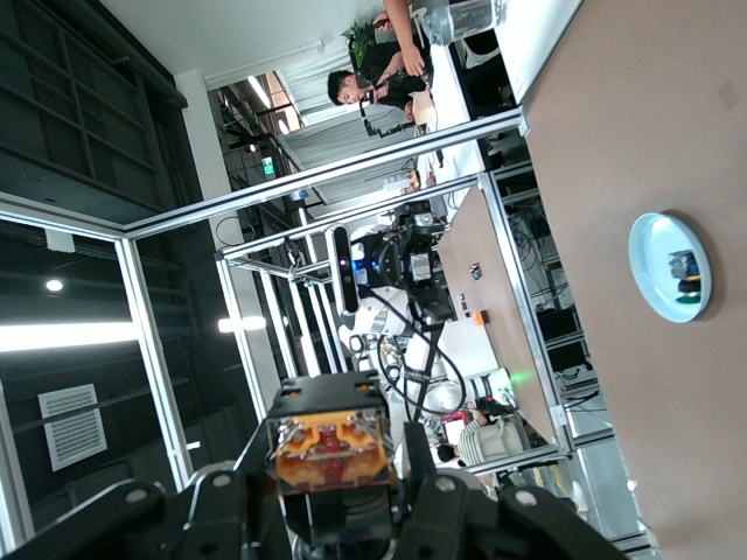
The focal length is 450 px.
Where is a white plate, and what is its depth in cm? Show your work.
Location: (657, 233)
Edge pixels: (652, 213), (688, 320)
Apparent size = √((688 − 652)² + (320 − 213)²) = 113 px
Real size ≈ 17.8 cm
Distance from the camera = focal length × real size ÷ apparent size = 450 × 17.8 ÷ 113 = 70.9 cm
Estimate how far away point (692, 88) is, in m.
0.59
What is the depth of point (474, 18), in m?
1.15
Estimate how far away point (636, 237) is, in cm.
78.3
